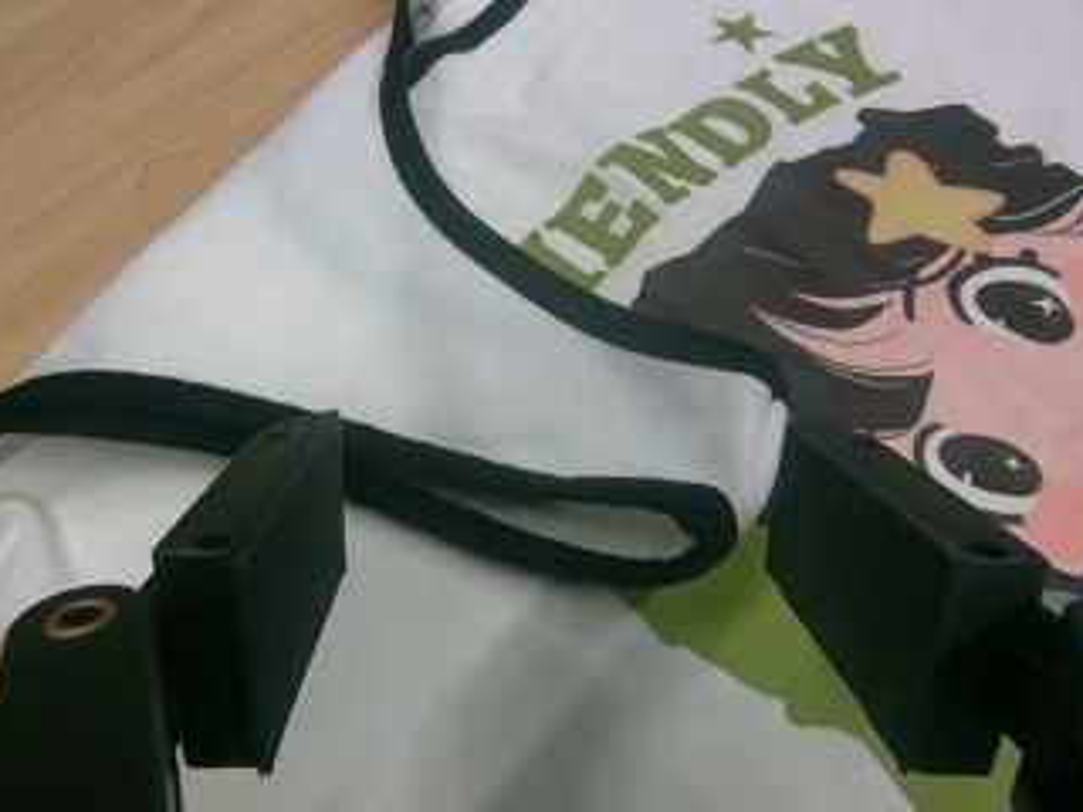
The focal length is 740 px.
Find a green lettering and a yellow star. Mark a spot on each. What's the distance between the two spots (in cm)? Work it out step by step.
Green lettering: pixel (844, 59), depth ≈ 21.0 cm
Yellow star: pixel (929, 211), depth ≈ 17.9 cm
Gap in the image plane ≈ 5.3 cm
Depth gap = 21.0 − 17.9 = 3.1 cm
Total distance = √(gap in the image plane² + depth gap²) = √(5.3² + 3.1²) = 6.1 cm
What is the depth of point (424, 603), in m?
0.14
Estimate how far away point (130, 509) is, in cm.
15.6
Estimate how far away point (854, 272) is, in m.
0.17
